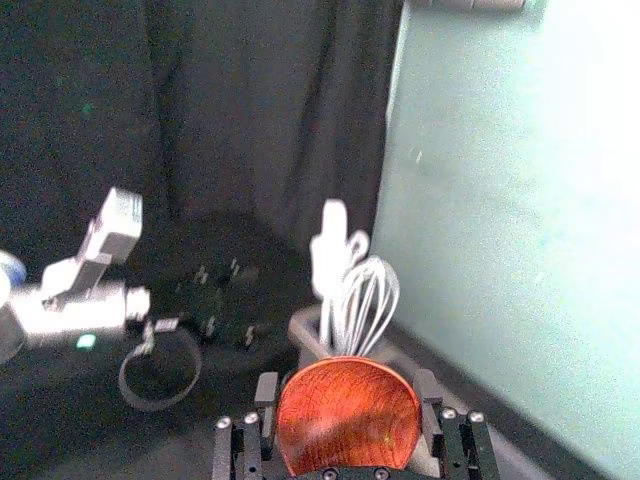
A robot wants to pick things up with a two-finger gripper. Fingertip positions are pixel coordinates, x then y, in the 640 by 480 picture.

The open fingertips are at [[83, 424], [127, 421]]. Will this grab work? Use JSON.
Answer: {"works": false, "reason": "misses"}

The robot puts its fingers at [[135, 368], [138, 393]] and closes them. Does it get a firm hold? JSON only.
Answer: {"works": true}

